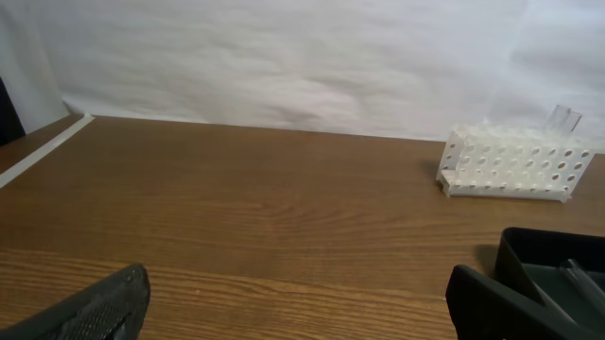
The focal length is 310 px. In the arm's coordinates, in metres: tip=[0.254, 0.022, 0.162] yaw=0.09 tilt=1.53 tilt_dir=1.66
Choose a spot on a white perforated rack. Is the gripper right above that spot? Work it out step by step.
White perforated rack: pixel (507, 161)
Where the gripper would land: below the image
Error right in the image: about 0.278 m
Error up in the image: about 0.325 m
Image right, in the arm's axes = (cos(yaw), sin(yaw)) = (cos(0.09), sin(0.09)) = (0.996, 0.090)
Image up, in the arm's axes = (-sin(yaw), cos(yaw)) = (-0.090, 0.996)
Move = error right * image right + error up * image up = 0.278 * (0.996, 0.090) + 0.325 * (-0.090, 0.996) = (0.248, 0.349) m
New position = tip + move = (0.254, 0.022) + (0.248, 0.349) = (0.502, 0.371) m
Length of the move = sqrt(0.248^2 + 0.349^2) = 0.428 m
Lined up (within 0.02 m)? 0.428 >= 0.02, so no
